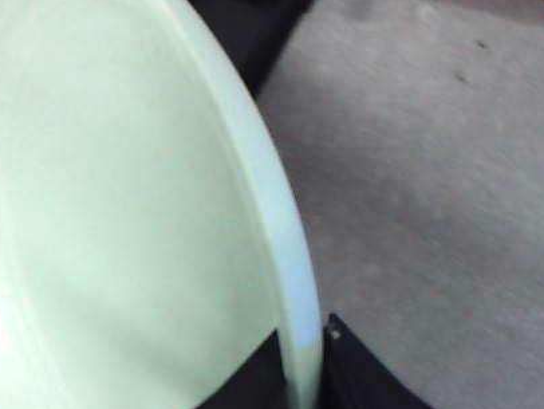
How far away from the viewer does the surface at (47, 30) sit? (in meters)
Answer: 0.167 m
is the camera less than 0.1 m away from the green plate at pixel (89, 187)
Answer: no
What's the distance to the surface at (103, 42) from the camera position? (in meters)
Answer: 0.152 m
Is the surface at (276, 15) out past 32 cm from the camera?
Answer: yes
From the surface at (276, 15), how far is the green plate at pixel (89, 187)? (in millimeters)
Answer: 286 mm
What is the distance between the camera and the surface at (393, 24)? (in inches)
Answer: 16.1 in
